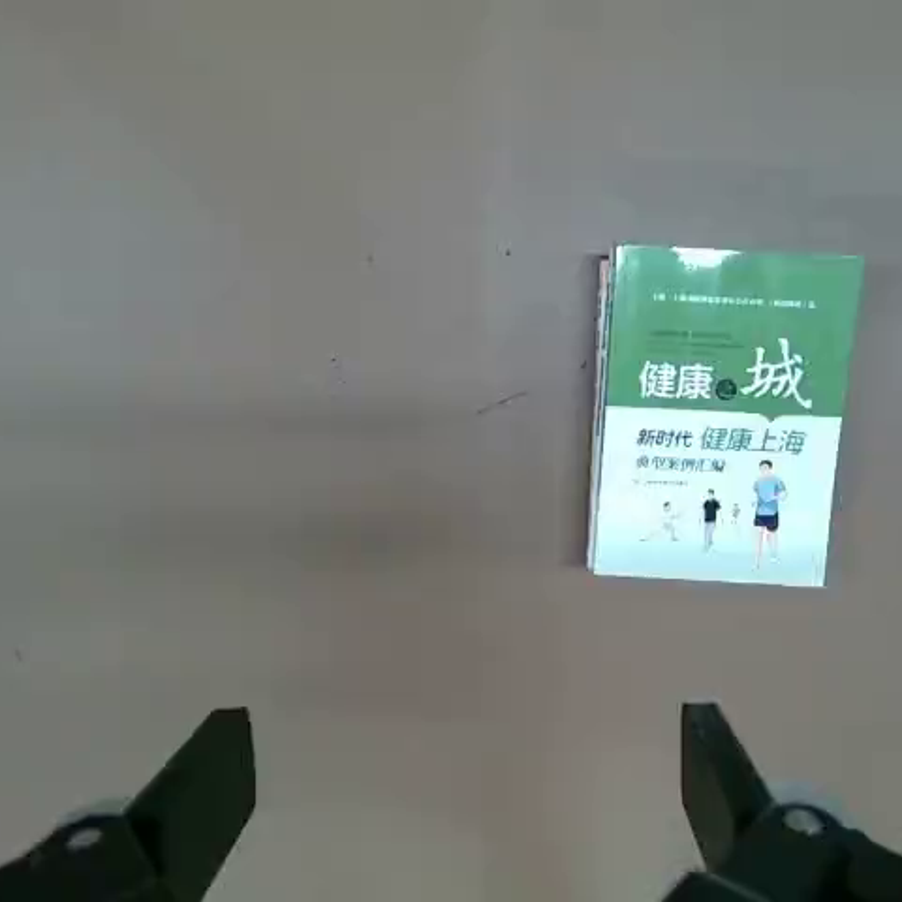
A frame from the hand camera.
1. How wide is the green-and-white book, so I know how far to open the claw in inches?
7.0 in
